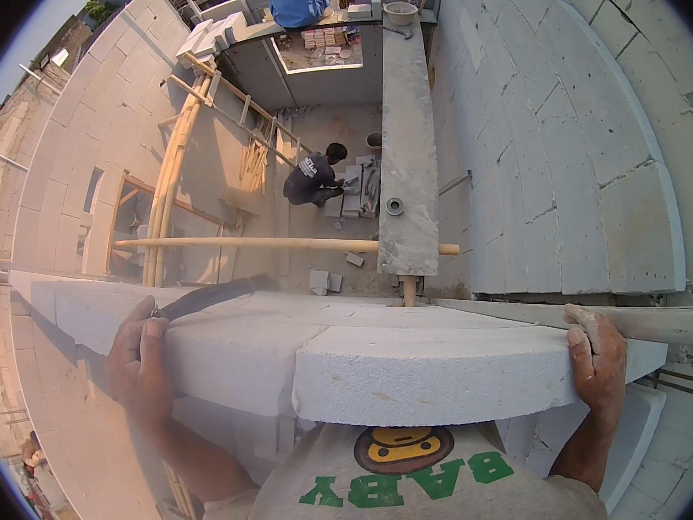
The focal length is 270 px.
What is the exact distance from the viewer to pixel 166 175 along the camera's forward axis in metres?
1.75

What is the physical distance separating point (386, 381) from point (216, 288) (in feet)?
1.01

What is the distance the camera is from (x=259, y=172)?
3.75m

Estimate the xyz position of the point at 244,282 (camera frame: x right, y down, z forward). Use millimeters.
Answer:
(-191, 42, 471)

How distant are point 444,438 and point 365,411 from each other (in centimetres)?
10.2

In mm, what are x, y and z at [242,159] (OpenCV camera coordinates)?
(-1598, -1532, 3668)

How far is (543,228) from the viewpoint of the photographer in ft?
2.24

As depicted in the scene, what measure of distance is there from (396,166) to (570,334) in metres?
1.31

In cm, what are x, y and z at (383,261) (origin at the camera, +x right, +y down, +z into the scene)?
(17.8, 0.7, 128.9)

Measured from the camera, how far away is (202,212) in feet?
10.05

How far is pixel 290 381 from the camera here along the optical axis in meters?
0.23

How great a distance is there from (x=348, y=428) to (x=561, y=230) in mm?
747

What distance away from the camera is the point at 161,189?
5.668 feet

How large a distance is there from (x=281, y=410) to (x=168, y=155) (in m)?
2.36

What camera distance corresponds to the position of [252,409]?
0.23 m

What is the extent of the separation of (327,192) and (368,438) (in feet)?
8.87

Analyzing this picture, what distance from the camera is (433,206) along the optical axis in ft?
4.29

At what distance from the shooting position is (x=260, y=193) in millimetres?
3726
